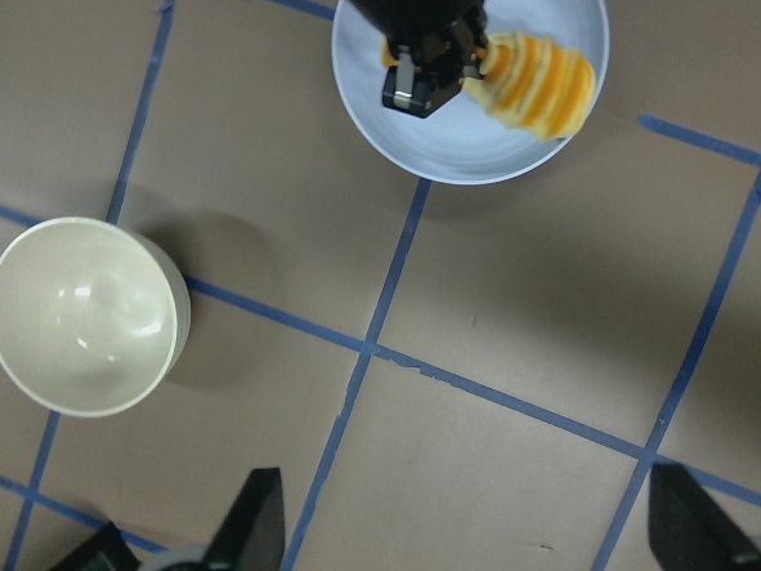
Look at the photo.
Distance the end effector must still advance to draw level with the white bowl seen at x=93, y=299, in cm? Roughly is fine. 34 cm.
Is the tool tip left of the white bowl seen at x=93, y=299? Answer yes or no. No.
